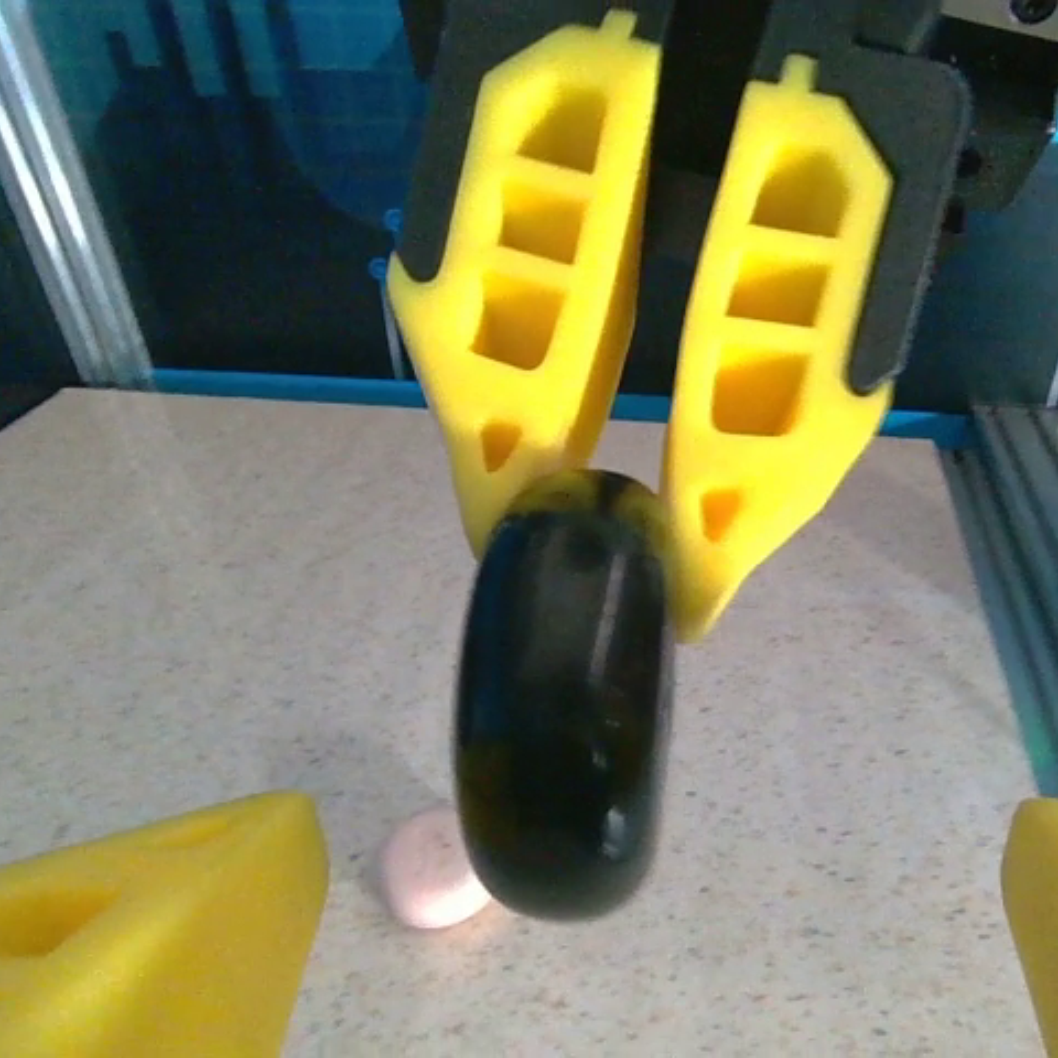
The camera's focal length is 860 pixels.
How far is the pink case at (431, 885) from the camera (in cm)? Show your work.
True size ≈ 4.4 cm
Endpoints: (406, 823), (449, 927)
Size in pixels = sqrt((449 - 406)^2 + (927 - 823)^2) = 113 px
Distance = focal length * true size / size in pixels = 860 * 4.4 / 113 = 33.5 cm
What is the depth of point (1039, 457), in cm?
61.5
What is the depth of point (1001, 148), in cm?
12.9
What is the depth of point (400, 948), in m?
0.321
